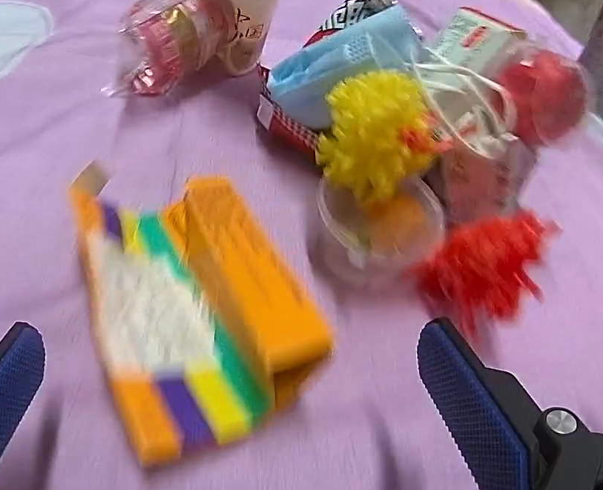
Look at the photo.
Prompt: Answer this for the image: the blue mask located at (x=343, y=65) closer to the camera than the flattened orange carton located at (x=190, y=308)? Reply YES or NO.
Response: NO

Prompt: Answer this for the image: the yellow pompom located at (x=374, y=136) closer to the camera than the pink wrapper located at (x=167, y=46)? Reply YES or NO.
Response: YES

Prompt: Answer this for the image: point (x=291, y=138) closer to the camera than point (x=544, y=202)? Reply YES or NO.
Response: YES

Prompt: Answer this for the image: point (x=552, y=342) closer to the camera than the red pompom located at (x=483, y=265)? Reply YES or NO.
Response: NO

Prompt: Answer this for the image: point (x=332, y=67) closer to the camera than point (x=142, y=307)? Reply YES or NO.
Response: NO

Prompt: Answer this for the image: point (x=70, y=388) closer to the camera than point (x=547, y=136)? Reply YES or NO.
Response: YES

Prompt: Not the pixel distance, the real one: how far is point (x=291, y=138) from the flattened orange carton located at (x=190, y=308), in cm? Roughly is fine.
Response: 12

